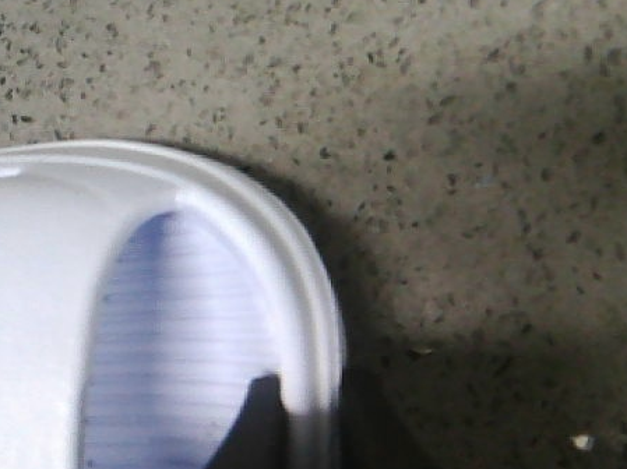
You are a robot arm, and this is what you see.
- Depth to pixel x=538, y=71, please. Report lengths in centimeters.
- About 13.7 cm.
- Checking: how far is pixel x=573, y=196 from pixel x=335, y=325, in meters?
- Close to 0.052 m.
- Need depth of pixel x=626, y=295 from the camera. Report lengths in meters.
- Its depth is about 0.127 m.
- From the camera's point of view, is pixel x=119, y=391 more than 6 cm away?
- yep
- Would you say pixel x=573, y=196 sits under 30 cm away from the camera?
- yep
